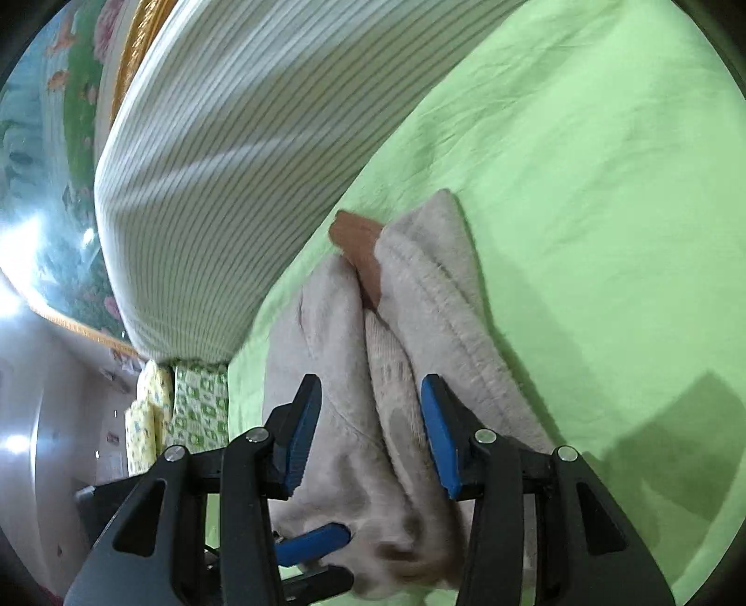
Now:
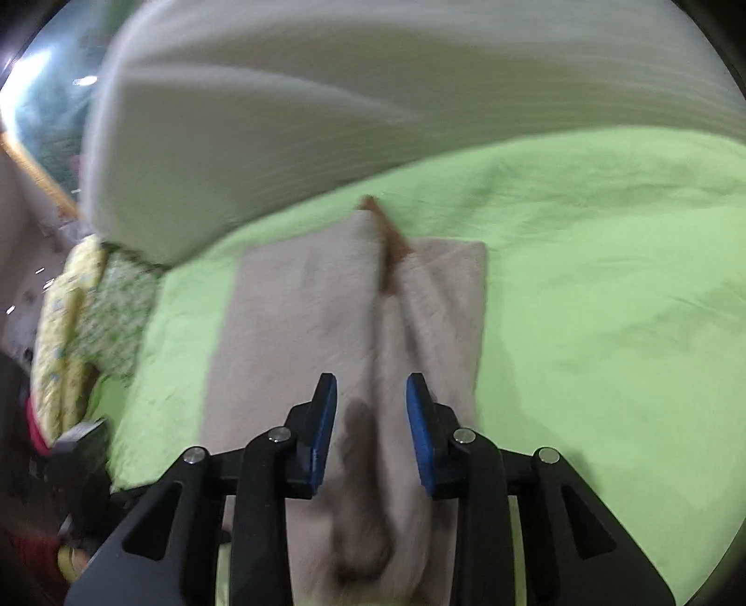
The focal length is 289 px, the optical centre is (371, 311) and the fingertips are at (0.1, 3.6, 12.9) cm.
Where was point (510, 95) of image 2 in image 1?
[401, 64]
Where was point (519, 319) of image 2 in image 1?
[510, 228]
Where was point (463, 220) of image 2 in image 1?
[426, 182]
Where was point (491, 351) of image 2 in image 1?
[494, 270]
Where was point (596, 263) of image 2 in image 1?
[549, 143]
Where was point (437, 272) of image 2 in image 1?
[417, 234]
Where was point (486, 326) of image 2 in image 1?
[480, 255]
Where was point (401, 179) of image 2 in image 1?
[361, 180]
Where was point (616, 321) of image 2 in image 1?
[587, 171]
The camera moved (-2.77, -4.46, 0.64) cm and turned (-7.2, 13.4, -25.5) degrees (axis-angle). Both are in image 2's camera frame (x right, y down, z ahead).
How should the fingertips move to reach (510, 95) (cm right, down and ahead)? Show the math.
Same point in image 1: (401, 64)
Lens distortion: too large to triangulate
Depth by eye ≈ 15.5 cm
Right of the camera ≈ 10.7 cm
Down from the camera ≈ -16.5 cm
Offset = (right, down, depth) - fingertips = (10.7, -16.5, 15.5) - (0.1, 3.6, 12.9) = (10.6, -20.1, 2.6) cm
If I closed now, would that point be between the fingertips? no
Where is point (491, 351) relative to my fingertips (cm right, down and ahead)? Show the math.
Same point in image 1: (494, 270)
Lens distortion: small
With the camera's turn undone = (494, 270) rotated by (7.2, -13.4, 25.5) degrees = (436, 278)
Disparity in y = 278 - 351 = -73 px
Pixels from centre = 278 - 311 = -33 px
Depth = (focal length * move down - pixels from centre * move ahead) / disparity = (289 * (-4.46) - (-33) * 0.64) / (-73) = (-1288.94 - (-21.12)) / (-73) = -1267.82 / (-73) = 17.4 cm
Right of the camera ≈ 7.7 cm
Down from the camera ≈ 2.6 cm
Offset = (right, down, depth) - fingertips = (7.7, 2.6, 17.4) - (0.1, 3.6, 12.9) = (7.6, -1.0, 4.5) cm
If I closed now, would that point be between the fingertips? no
